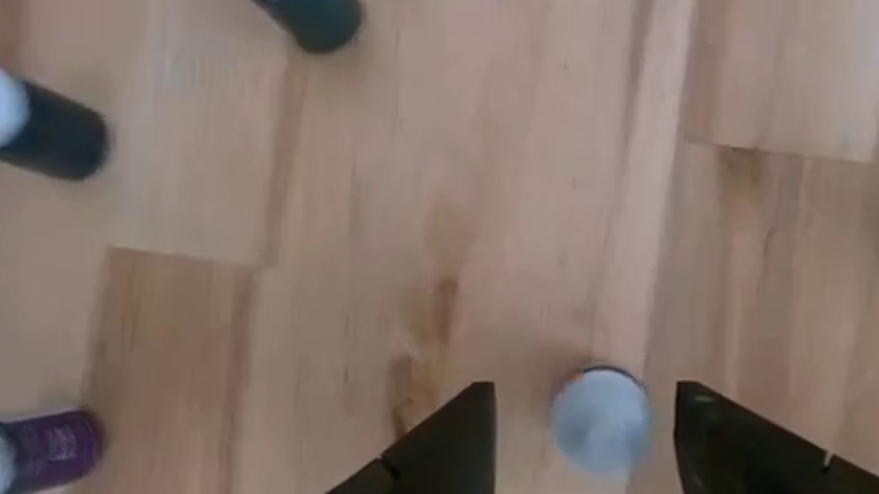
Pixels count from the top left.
How far off is the small bottle located at (4, 116) from the fingertips in each gripper direction? Roughly is fine. Answer: left 116 mm, up 49 mm and forward 29 mm
